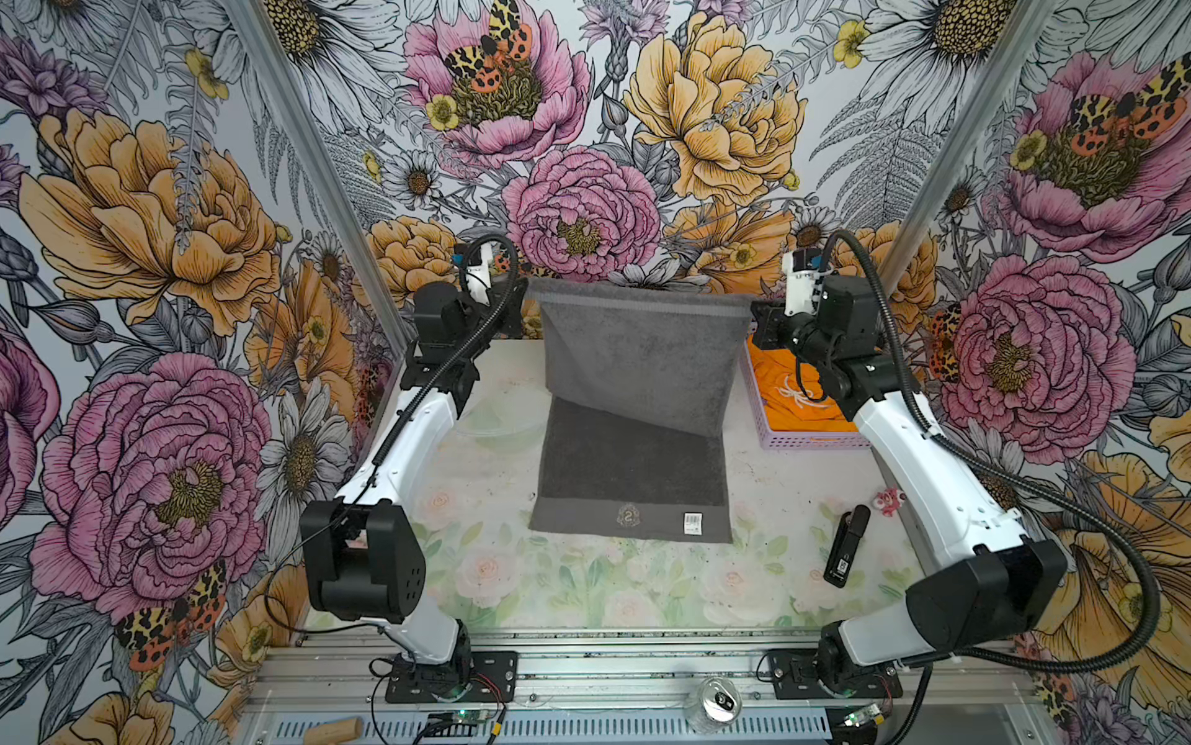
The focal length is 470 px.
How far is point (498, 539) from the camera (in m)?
0.903
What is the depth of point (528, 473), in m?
0.996
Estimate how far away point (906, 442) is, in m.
0.488
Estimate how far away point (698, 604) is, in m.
0.829
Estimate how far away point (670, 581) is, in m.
0.865
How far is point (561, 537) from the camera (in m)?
0.902
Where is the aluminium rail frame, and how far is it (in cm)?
(706, 685), 63.3 cm
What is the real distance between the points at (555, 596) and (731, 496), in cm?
39.6
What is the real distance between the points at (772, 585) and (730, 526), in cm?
12.5
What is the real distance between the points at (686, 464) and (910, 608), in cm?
54.4
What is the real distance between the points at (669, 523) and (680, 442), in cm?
18.3
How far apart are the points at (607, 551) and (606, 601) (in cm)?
9.1
